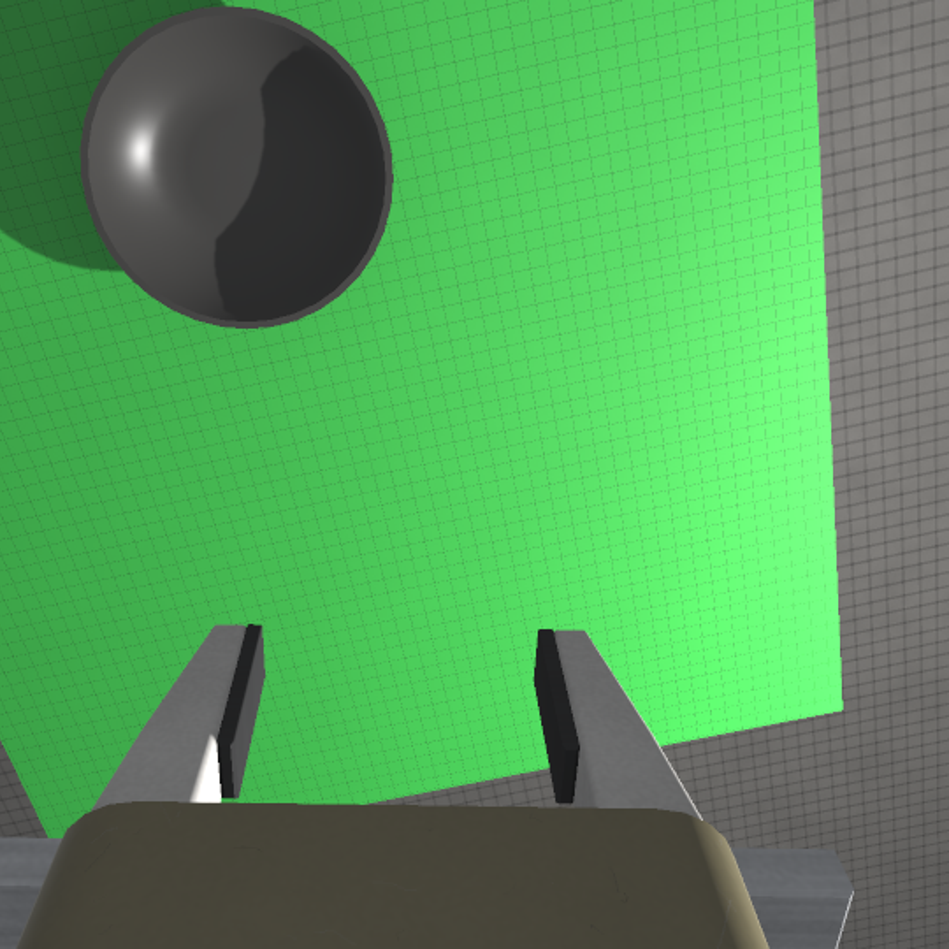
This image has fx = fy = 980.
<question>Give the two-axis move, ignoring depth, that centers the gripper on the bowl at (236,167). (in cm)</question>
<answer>left by 7.0 / up by 2.7</answer>
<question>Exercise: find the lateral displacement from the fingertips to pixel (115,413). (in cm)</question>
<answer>left by 13.4</answer>
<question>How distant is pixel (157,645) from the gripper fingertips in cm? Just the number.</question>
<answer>38.4</answer>
